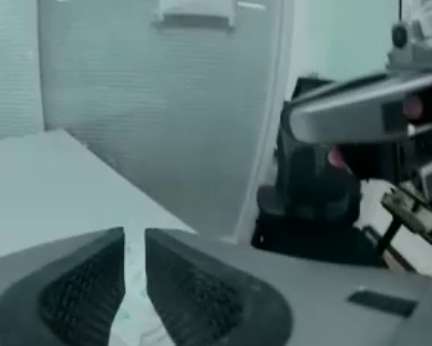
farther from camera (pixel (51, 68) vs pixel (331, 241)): pixel (331, 241)
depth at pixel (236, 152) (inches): 48
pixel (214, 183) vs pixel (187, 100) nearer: pixel (187, 100)
